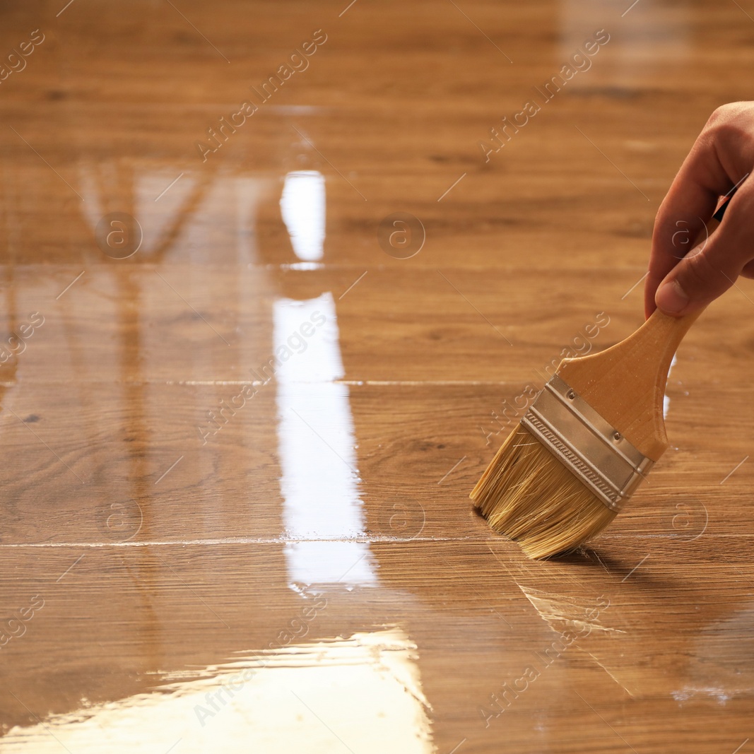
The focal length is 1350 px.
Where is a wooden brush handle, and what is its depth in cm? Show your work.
Position in the image: (638, 372)
Edges: (610, 424), (744, 175)
Apparent size = sqrt((744 - 610)**2 + (424 - 175)**2) = 283 px
Physical size ~ 13.0 cm
Distance from the camera = focal length * physical size / apparent size = 1350 * 13.0 / 283 = 62.0 cm
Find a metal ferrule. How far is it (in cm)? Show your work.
Position in the image: (586, 443)
Edges: (538, 396), (633, 488)
Apparent size = sqrt((633 - 538)**2 + (488 - 396)**2) = 132 px
Physical size ~ 6.1 cm
Distance from the camera = focal length * physical size / apparent size = 1350 * 6.1 / 132 = 62.4 cm
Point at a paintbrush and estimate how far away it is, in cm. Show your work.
Position in the image: (585, 439)
Edges: (514, 537), (740, 181)
Apparent size = sqrt((740 - 514)**2 + (537 - 181)**2) = 422 px
Physical size ~ 19.5 cm
Distance from the camera = focal length * physical size / apparent size = 1350 * 19.5 / 422 = 62.4 cm
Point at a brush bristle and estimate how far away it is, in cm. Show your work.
Position in the image: (537, 499)
Edges: (491, 463), (588, 538)
Apparent size = sqrt((588 - 491)**2 + (538 - 463)**2) = 123 px
Physical size ~ 5.8 cm
Distance from the camera = focal length * physical size / apparent size = 1350 * 5.8 / 123 = 63.7 cm
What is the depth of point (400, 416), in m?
0.711
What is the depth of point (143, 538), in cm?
62.8
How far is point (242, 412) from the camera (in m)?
0.704
